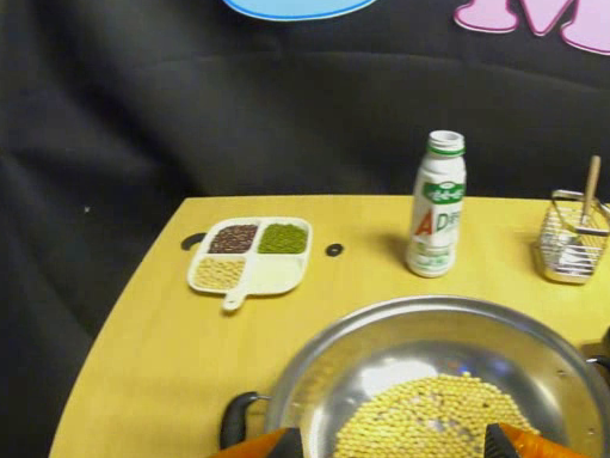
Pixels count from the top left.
Along the camera's viewing axis, the pot at (444, 426) is 11.3 in out.
The segment joining the sectioned dish at (250, 252) and the counter at (152, 348) has a length of 7.7 in.
Straight-line distance, the spot at pixel (87, 382) to the spot at pixel (137, 123): 18.9 in.
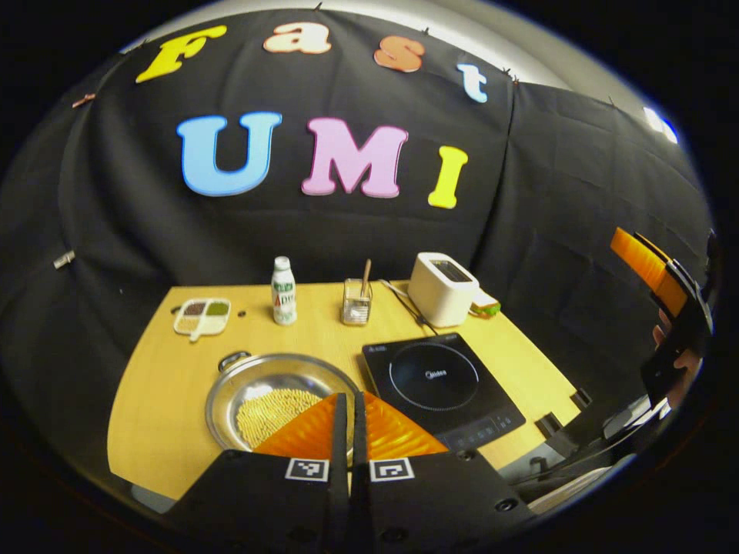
Along the camera's viewing axis, the wooden table at (162, 399) is 12.3 in out.
The segment joining the spot at pixel (451, 243) and the divided dish at (202, 315) has a length of 40.7 in.
Straight-line distance, the spot at pixel (466, 259) to the small bottle at (284, 291): 36.7 in.
